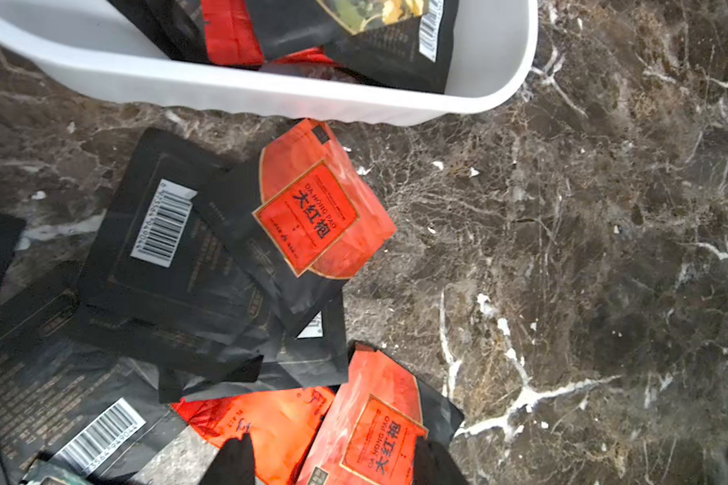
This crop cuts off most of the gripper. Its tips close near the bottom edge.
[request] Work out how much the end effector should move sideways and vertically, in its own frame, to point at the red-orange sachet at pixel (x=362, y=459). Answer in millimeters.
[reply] right 10, down 101
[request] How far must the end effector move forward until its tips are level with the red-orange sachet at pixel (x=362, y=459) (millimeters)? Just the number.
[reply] 71
